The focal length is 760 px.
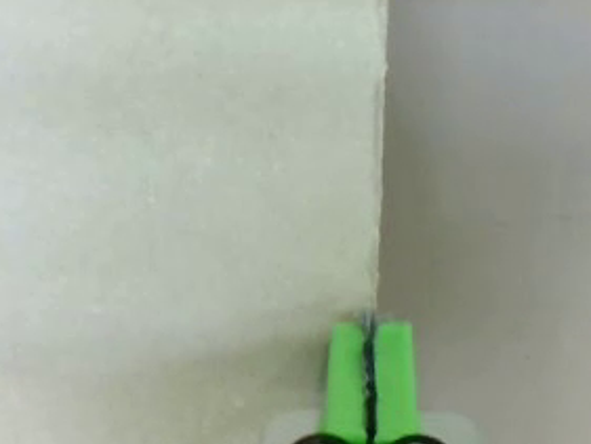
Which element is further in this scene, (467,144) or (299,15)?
(467,144)

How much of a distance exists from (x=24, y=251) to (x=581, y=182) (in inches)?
6.40

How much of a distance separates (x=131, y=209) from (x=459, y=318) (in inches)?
5.26

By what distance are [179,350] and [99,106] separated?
4.8 centimetres

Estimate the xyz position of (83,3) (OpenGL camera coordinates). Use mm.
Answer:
(-36, 36, -119)

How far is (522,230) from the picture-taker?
223 mm

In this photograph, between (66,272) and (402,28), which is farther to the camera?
(402,28)

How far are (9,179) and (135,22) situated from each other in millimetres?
36

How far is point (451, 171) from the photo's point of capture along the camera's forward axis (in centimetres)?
22.0

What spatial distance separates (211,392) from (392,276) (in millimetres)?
99

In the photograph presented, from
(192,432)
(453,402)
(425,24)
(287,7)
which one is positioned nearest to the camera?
(287,7)

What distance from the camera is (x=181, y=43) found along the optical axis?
0.404ft

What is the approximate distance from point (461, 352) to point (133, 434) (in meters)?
0.124

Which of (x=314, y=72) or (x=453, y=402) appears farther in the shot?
(x=453, y=402)

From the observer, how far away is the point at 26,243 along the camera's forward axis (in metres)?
0.131

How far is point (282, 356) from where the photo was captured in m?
0.143

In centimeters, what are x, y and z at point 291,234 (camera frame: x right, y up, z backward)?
(-0.1, -0.2, -13.6)

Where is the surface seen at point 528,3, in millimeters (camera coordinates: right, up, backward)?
(68, 63, -205)

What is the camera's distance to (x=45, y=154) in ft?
0.414

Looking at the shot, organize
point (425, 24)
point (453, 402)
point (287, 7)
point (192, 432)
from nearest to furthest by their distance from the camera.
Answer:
point (287, 7), point (192, 432), point (425, 24), point (453, 402)

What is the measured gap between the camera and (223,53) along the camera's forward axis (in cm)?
12.4

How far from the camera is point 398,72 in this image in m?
0.213

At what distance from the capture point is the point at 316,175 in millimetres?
133
